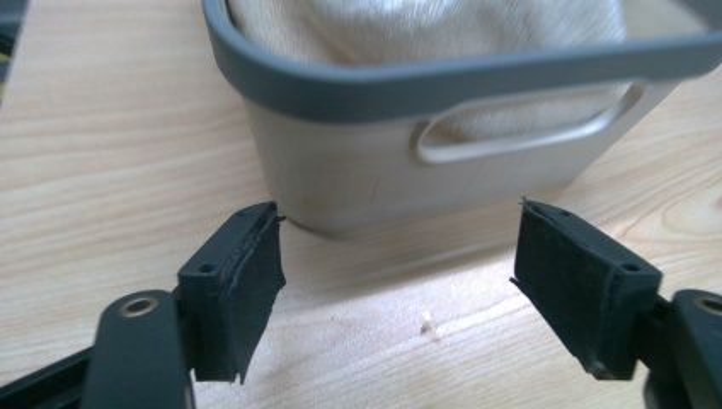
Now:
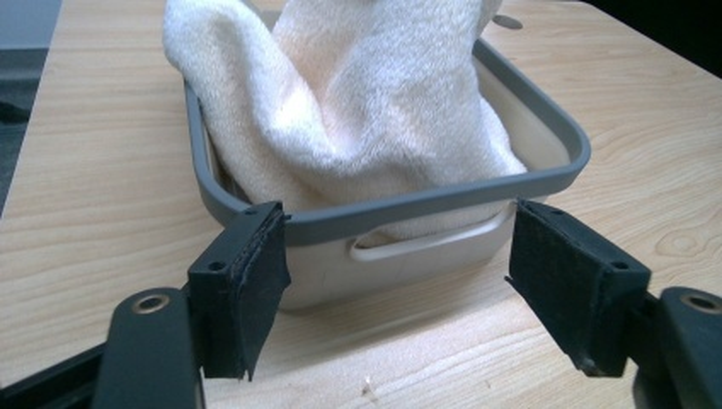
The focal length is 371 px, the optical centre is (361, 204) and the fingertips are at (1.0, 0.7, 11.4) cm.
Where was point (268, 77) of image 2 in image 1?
out of view
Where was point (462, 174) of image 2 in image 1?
[580, 35]
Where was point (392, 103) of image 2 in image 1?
out of view
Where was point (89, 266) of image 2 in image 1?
[94, 178]
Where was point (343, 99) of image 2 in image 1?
out of view
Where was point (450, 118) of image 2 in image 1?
out of view
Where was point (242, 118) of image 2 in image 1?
out of view
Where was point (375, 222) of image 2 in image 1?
[457, 95]
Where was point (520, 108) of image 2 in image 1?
out of view
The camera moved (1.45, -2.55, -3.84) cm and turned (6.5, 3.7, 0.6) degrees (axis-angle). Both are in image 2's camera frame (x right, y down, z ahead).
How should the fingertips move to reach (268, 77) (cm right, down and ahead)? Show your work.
In image 1: out of view, so can't triangulate
Depth ≈ 16.1 cm
Right of the camera = (x - centre x) * depth / focal length = (268 - 361) * 16.1 / 371 = -4.0 cm
Down from the camera = (y - centre y) * depth / focal length = (77 - 204) * 16.1 / 371 = -5.5 cm
Offset = (right, down, depth) - fingertips = (-4.0, -5.5, 16.1) - (1.0, 0.7, 11.4) = (-5.0, -6.2, 4.7) cm
Is that point where the fingertips would close? no
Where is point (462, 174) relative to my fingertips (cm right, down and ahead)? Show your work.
In image 1: (580, 35)
Lens distortion: small
Corrected for the turn = (580, 35) rotated by (-6.5, -3.7, -0.6) degrees = (539, 86)
Shift in y = 86 - 174 = -88 px
Pixels from centre = 86 - 204 = -118 px
Depth = (focal length * move down - pixels from centre * move ahead) / shift = (371 * (-2.55) - (-118) * (-3.84)) / (-88) = (-946.05 - 453.12) / (-88) = -1399.17 / (-88) = 15.9 cm
Right of the camera = (x - centre x) * depth / focal length = (462 - 361) * 15.9 / 371 = 4.3 cm
Down from the camera = (y - centre y) * depth / focal length = (174 - 204) * 15.9 / 371 = -1.3 cm
Offset = (right, down, depth) - fingertips = (4.3, -1.3, 15.9) - (1.0, 0.7, 11.4) = (3.3, -2.0, 4.5) cm
Is that point where the fingertips would close? no
